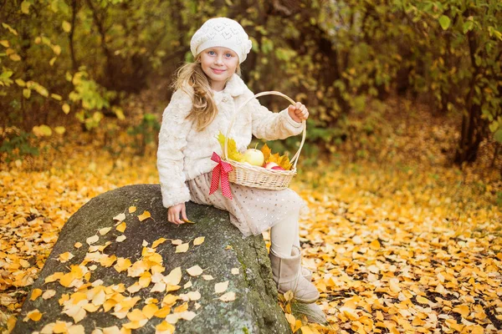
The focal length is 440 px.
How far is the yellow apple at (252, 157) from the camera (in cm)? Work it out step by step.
Edge pixels: (243, 157), (264, 157)
True size ≈ 11.4 cm
Size in pixels = 264 − 243 = 21 px
Depth = focal length × true size ÷ size in pixels = 440 × 11.4 ÷ 21 = 238.9 cm
